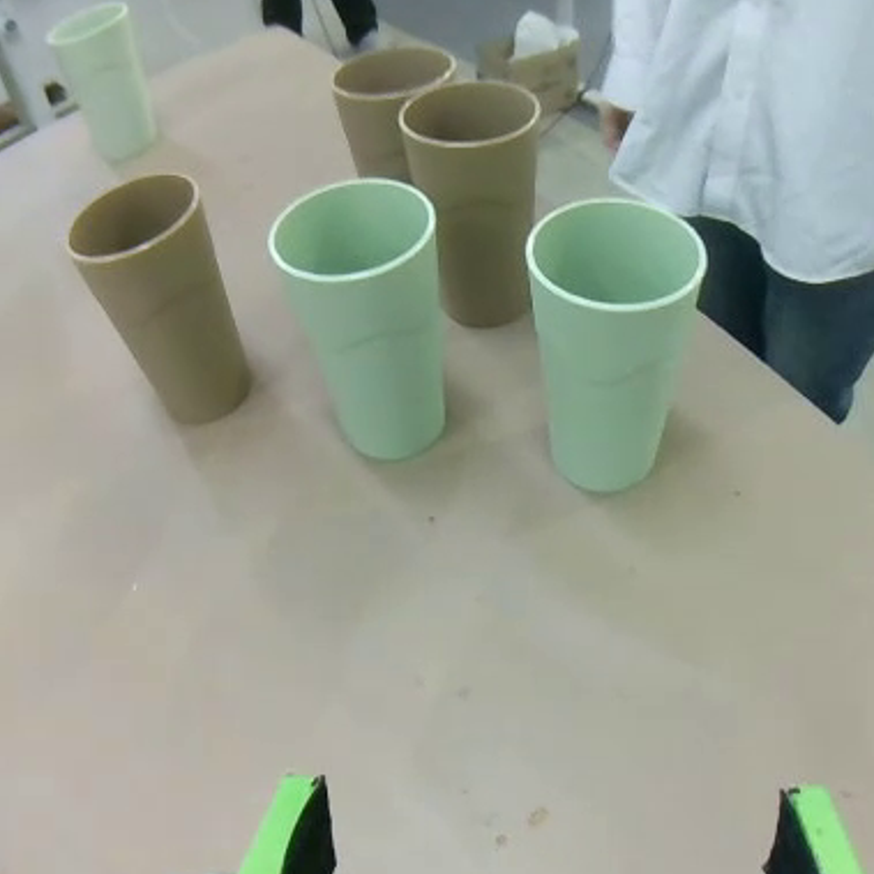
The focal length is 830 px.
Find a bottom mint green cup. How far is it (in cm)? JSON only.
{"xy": [619, 268], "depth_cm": 43.6}
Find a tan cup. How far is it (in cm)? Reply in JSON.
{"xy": [141, 250], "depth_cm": 41.2}
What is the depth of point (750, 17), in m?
0.599
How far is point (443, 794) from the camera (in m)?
0.415
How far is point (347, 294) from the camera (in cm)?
39.3
